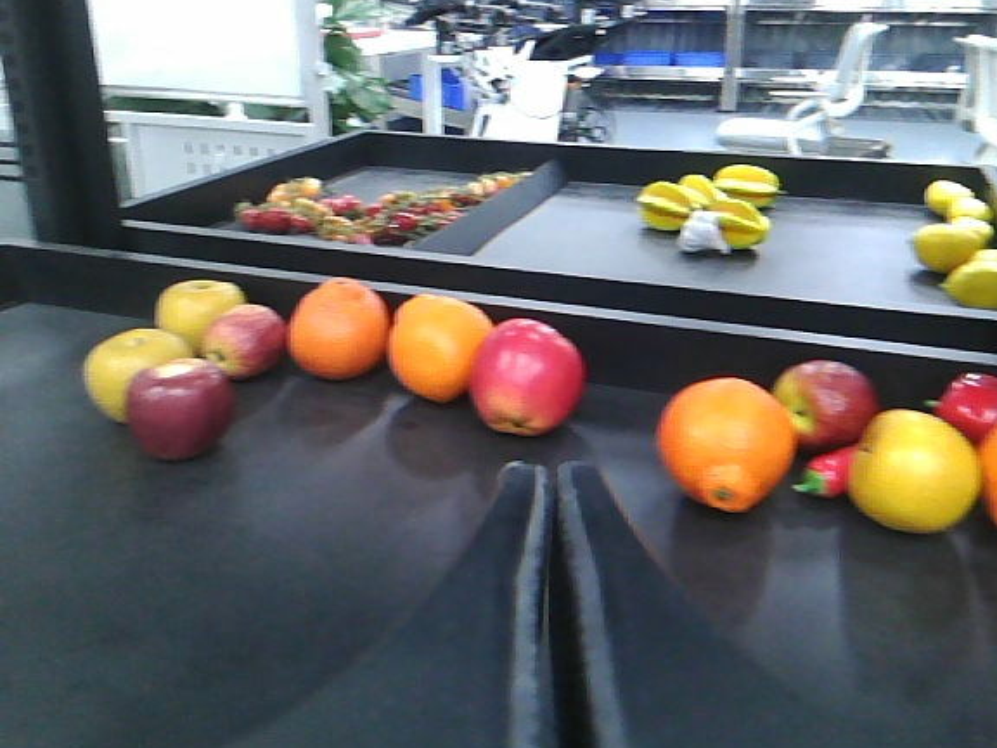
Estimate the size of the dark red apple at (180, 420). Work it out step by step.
Physical span ~ 7.6 cm
Edge pixels: (180, 361), (180, 459)
Span in pixels = 459 - 361 = 98 px
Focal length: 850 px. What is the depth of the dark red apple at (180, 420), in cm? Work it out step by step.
Distance from the camera = focal length * physical span / span in pixels = 850 * 7.6 / 98 = 65.9 cm
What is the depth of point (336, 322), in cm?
77.4
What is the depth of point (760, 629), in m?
0.503
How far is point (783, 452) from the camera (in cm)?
58.9
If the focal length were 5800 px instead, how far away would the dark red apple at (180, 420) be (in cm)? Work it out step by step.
Distance from the camera = focal length * physical span / span in pixels = 5800 * 7.6 / 98 = 449.8 cm
